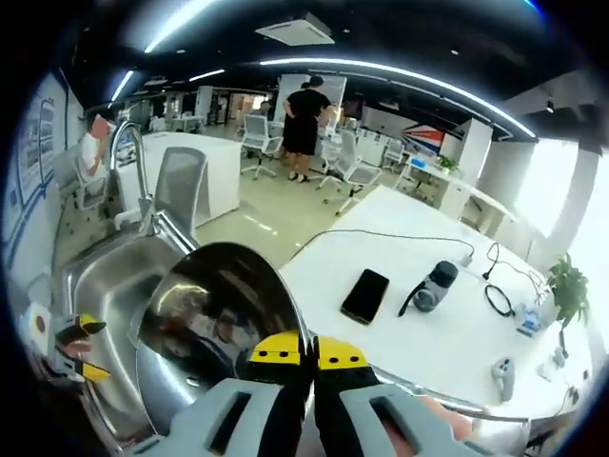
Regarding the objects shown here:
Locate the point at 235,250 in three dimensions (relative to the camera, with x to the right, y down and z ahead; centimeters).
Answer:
(-6.6, 1.4, 16.2)

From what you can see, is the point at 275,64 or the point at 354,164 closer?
the point at 354,164

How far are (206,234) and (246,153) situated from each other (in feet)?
8.59

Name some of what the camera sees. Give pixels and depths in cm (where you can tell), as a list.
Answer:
- phone (365, 295): 44.3 cm
- steel sink (100, 286)
- dark bottle (433, 286): 39.2 cm
- shiny steel bowl (214, 328): 17.6 cm
- white table (428, 334): 37.2 cm

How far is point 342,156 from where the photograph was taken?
2239 millimetres

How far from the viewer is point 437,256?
64.9 centimetres

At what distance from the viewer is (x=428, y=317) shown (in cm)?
41.6

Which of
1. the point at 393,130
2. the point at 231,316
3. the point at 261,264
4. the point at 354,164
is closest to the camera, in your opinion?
the point at 261,264

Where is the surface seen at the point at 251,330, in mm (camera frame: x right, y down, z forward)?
(-56, 88, 163)

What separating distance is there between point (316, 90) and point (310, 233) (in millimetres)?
2119

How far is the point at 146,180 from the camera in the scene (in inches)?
14.18

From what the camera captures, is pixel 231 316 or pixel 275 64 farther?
pixel 275 64

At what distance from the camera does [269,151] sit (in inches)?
108.23

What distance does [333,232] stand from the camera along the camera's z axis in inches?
25.76

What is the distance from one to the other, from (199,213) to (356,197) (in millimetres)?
2076

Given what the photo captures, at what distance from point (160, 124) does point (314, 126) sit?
4.65 metres

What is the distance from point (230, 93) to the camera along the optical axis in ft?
14.22

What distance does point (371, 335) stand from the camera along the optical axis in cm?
36.3
